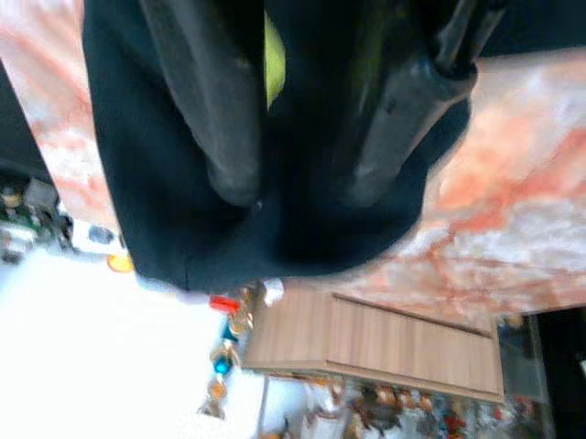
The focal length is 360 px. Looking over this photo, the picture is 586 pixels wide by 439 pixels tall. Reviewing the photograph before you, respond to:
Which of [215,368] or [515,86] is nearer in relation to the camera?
[515,86]

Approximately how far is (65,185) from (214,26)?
1.665 feet

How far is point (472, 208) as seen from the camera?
0.384 meters

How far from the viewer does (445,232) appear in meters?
0.458

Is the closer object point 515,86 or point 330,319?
point 515,86

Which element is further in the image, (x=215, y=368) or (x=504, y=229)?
(x=215, y=368)

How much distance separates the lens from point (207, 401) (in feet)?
3.787

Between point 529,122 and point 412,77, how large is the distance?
0.242 metres

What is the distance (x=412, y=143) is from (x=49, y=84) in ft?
1.154

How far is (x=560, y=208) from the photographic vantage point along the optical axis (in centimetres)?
35.2

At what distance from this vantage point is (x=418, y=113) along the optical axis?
6.9 cm

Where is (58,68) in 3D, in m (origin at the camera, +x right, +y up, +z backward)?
(-0.190, 0.127, -0.294)

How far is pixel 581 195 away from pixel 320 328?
2.227ft

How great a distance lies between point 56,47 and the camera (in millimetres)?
275

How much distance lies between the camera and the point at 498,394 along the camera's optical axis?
96.6cm

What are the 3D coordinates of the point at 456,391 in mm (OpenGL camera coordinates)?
(419, -429, -917)

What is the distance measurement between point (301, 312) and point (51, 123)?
775mm

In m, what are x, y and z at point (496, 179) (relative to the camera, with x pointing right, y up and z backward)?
(0.186, 0.040, -0.327)

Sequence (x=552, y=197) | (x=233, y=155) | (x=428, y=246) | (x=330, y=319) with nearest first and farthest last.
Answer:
1. (x=233, y=155)
2. (x=552, y=197)
3. (x=428, y=246)
4. (x=330, y=319)

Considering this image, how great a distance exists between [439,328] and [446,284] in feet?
1.268

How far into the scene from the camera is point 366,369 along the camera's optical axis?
85.3 cm

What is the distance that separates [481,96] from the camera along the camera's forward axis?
0.801 feet

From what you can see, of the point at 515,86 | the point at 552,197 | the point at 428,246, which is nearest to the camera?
the point at 515,86
